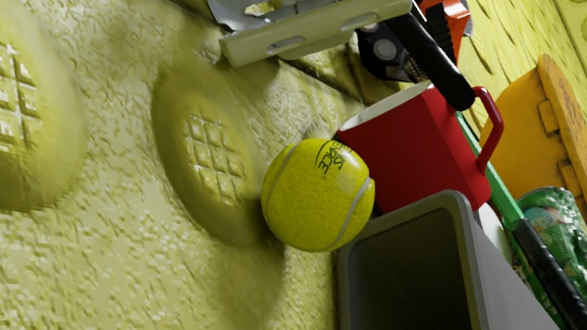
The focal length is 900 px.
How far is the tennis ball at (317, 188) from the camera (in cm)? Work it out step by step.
Opposite edges: (260, 197), (375, 196)
Actual span ≈ 6.7 cm
Span in the image = √((375 − 260)² + (197 − 196)²) = 115 px
Distance = focal length × actual span ÷ span in the image = 900 × 6.7 ÷ 115 = 52.4 cm
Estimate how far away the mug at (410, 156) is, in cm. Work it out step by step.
Opposite edges: (336, 134), (502, 134)
Actual span ≈ 12.7 cm
Span in the image = 502 − 336 = 166 px
Distance = focal length × actual span ÷ span in the image = 900 × 12.7 ÷ 166 = 68.9 cm
